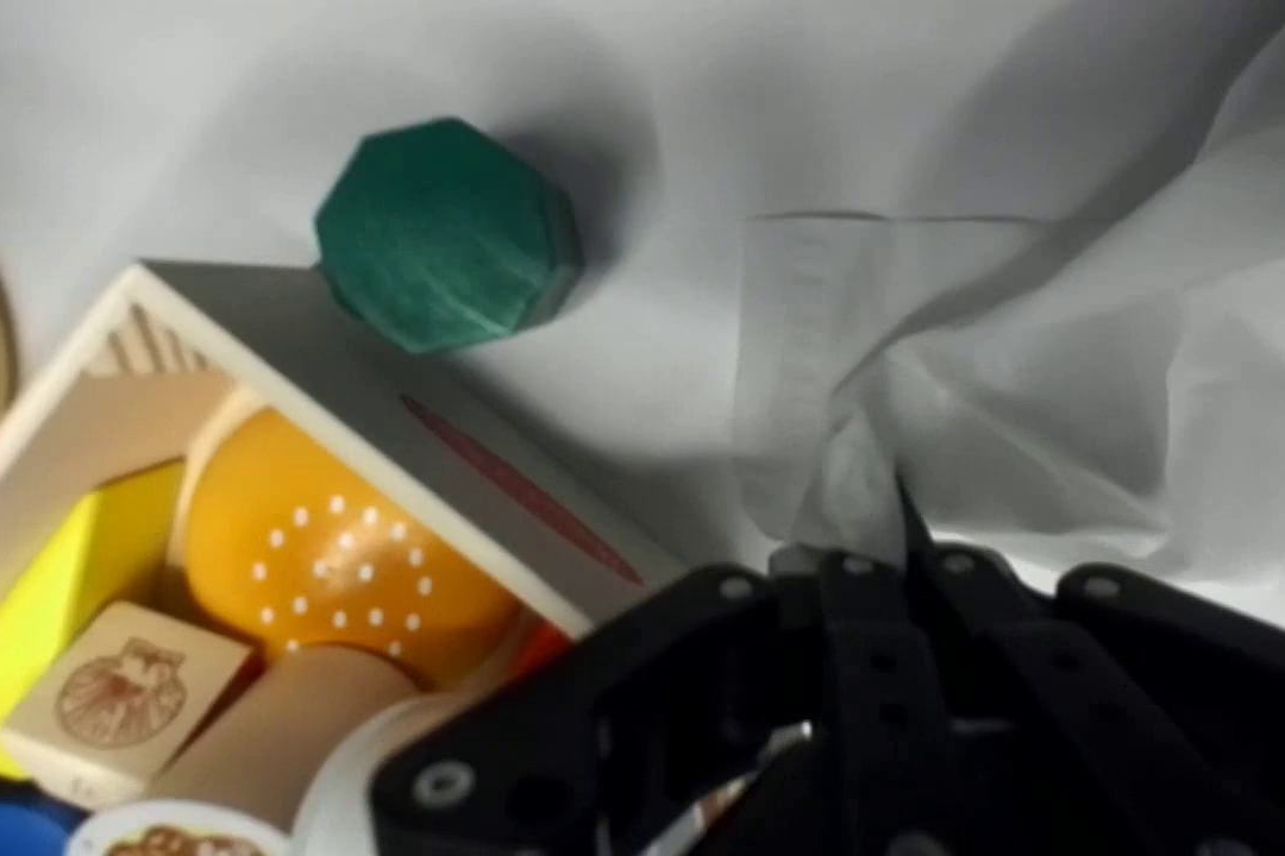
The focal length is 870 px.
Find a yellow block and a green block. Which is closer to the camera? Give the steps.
Yellow block: pixel (94, 568), depth ≈ 16.2 cm
Green block: pixel (447, 235), depth ≈ 13.4 cm
Depths: 13.4 < 16.2
Answer: green block
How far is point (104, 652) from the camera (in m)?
0.160
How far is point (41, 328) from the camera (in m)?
0.181
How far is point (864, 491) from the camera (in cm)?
15.5
